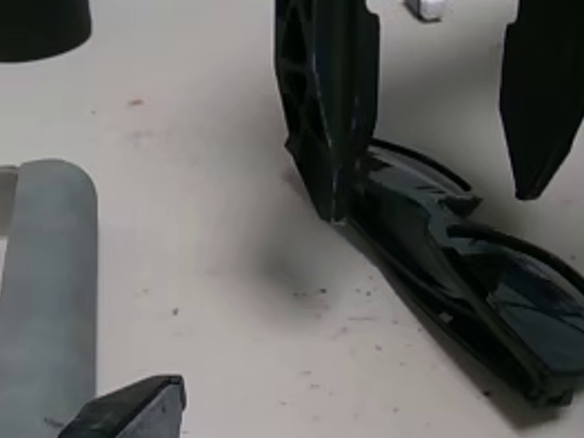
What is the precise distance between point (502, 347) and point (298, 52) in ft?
0.301

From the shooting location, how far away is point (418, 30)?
421 mm

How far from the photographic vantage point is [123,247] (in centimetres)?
28.0

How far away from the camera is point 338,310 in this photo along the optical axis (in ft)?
0.807

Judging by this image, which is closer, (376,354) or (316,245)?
(376,354)

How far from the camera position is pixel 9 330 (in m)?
0.207

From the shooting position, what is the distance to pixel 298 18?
0.225 meters

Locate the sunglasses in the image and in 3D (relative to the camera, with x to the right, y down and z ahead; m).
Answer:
(491, 274), at (0.053, 0.015, 0.230)

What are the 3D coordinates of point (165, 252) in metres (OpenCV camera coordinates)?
(-0.039, 0.011, 0.276)

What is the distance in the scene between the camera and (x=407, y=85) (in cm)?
36.7

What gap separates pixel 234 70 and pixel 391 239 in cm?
16.2

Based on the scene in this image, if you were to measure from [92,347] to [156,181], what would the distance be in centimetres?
10.4

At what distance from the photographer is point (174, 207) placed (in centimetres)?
29.9

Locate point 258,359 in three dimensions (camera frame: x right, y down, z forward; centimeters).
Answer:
(-0.9, 3.7, 23.1)

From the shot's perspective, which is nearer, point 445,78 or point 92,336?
point 92,336

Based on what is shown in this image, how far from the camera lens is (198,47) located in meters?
0.416

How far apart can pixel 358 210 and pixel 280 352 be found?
62mm

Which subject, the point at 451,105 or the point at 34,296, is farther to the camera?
the point at 451,105
